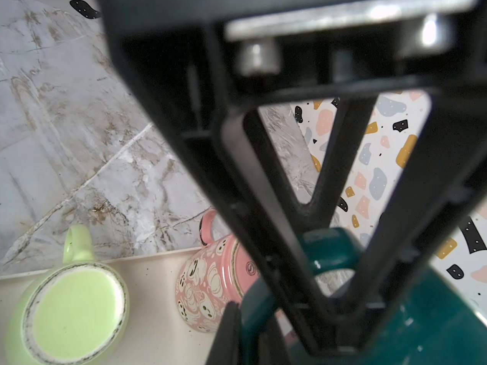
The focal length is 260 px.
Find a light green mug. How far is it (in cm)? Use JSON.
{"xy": [73, 309], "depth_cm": 16.7}
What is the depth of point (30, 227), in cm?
26.0
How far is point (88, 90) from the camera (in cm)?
37.3
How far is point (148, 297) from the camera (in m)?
0.29
